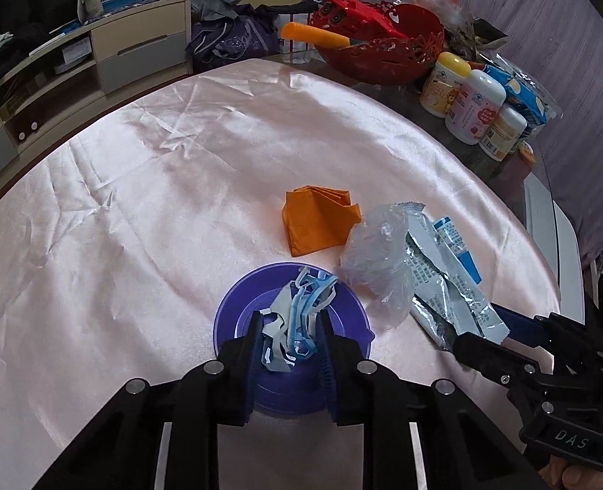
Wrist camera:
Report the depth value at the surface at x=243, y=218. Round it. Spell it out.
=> sixteen centimetres
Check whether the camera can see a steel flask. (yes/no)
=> no
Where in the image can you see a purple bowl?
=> x=350, y=315
